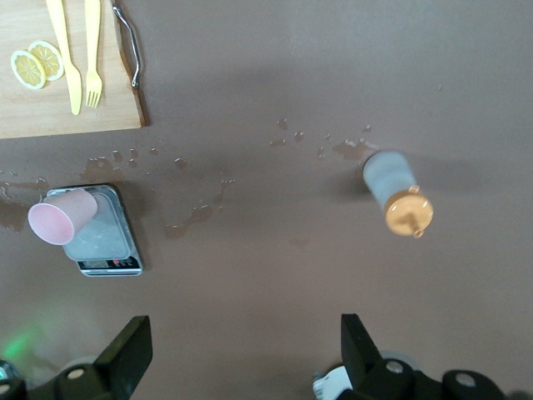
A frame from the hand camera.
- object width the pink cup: 6.9 cm.
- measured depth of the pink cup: 50.6 cm.
